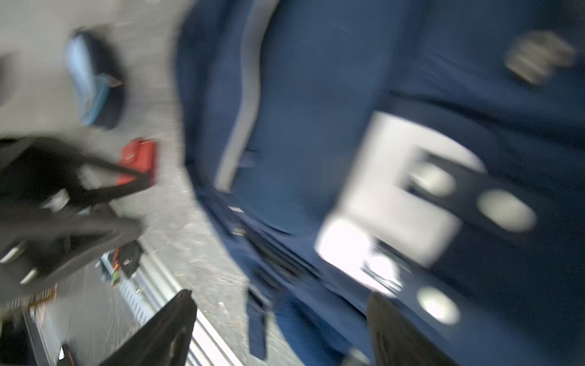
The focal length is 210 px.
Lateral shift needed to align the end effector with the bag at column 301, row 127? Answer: It's 0.018 m right.
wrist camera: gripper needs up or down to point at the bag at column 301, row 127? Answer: Move up in the image.
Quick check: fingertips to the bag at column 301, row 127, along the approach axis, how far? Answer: 0.098 m in the pointing direction.
